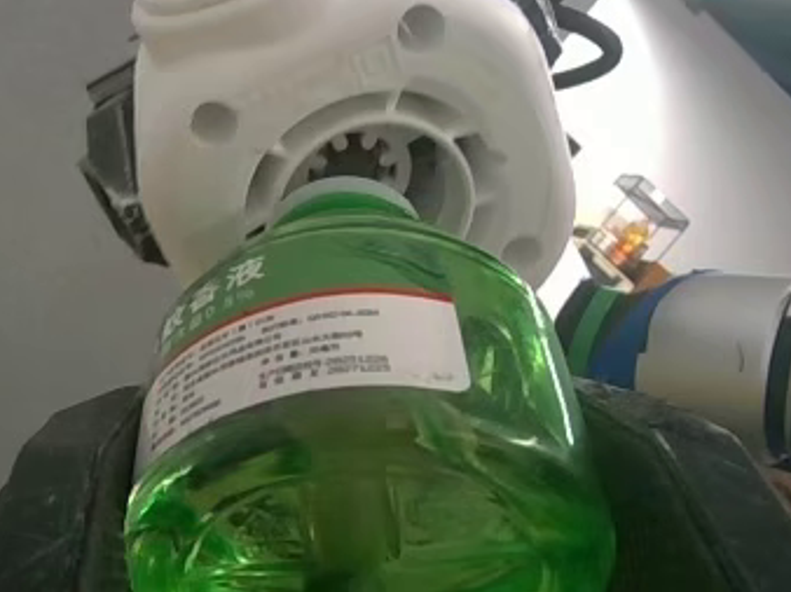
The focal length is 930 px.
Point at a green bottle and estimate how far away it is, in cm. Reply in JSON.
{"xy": [438, 427], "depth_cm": 7.0}
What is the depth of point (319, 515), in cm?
7.7
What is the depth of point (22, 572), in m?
0.064
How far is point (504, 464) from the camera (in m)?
0.072
